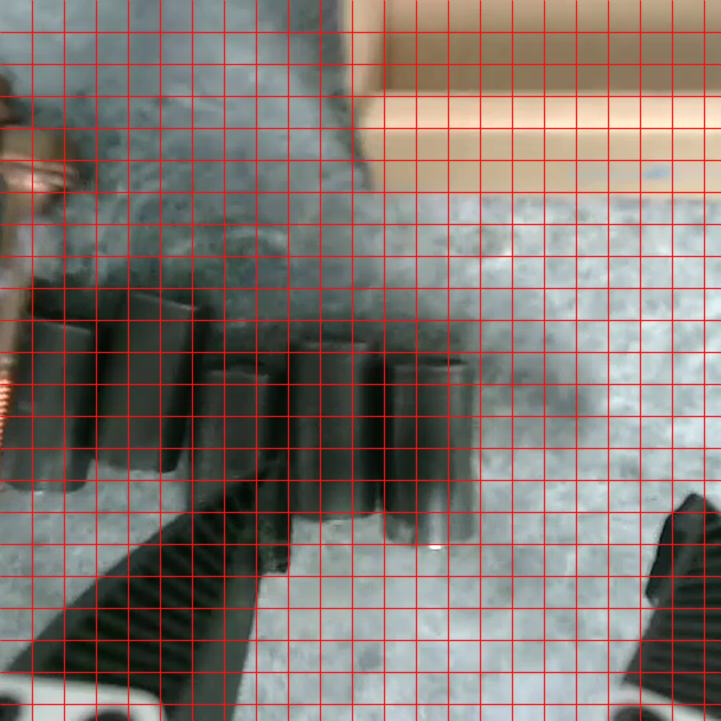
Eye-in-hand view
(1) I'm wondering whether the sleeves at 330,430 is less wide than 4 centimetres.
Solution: Yes.
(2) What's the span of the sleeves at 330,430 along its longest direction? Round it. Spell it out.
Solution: Three centimetres.
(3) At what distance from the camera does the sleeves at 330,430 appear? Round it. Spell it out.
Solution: Thirteen centimetres.
